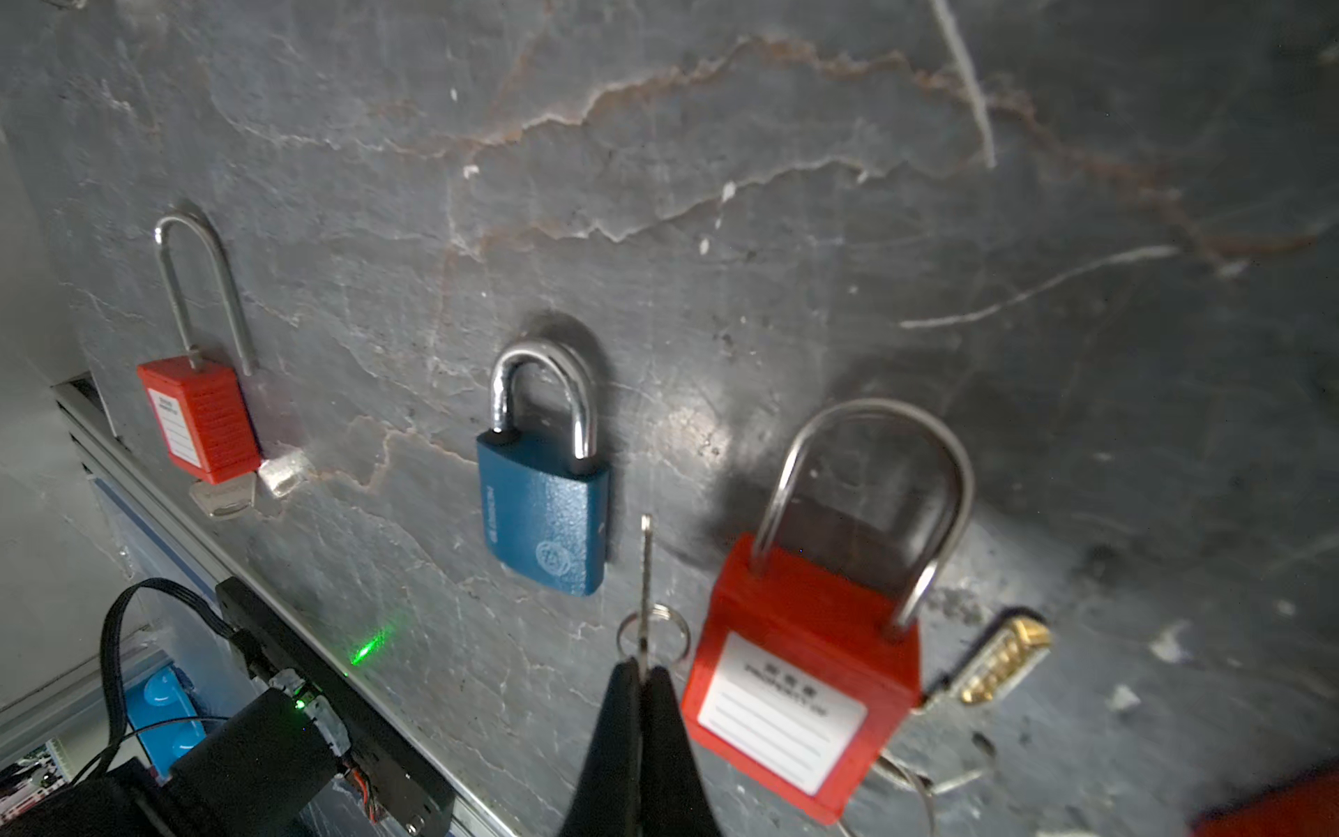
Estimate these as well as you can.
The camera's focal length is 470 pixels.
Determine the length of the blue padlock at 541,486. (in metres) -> The estimate for the length of the blue padlock at 541,486 is 0.062 m.
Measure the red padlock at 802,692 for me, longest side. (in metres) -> Lengthwise, the red padlock at 802,692 comes in at around 0.083 m.
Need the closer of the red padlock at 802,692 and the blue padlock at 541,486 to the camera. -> Of the red padlock at 802,692 and the blue padlock at 541,486, nearest the camera position is the red padlock.
